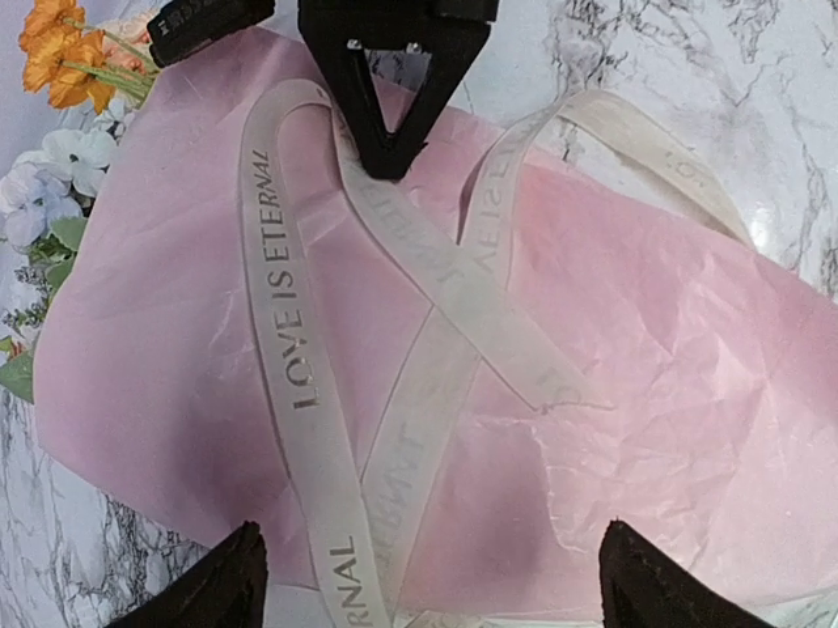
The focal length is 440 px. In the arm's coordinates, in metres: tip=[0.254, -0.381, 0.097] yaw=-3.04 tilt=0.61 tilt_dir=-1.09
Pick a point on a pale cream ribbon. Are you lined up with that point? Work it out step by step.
Pale cream ribbon: pixel (295, 380)
Where the gripper would land if lowered straight down: (470, 496)
Error right in the picture: about -0.062 m
Error up in the picture: about 0.042 m
Picture right, in the arm's axes = (cos(yaw), sin(yaw)) = (cos(-3.04), sin(-3.04)) = (-0.995, -0.101)
Picture up, in the arm's axes = (-sin(yaw), cos(yaw)) = (0.101, -0.995)
Move = error right * picture right + error up * picture up = -0.062 * (-0.995, -0.101) + 0.042 * (0.101, -0.995) = (0.066, -0.036) m
New position = tip + move = (0.254, -0.381) + (0.066, -0.036) = (0.320, -0.417) m
Distance to move = sqrt(0.066^2 + (-0.036)^2) = 0.075 m
Lined up (within 0.02 m)? 0.075 >= 0.02, so no
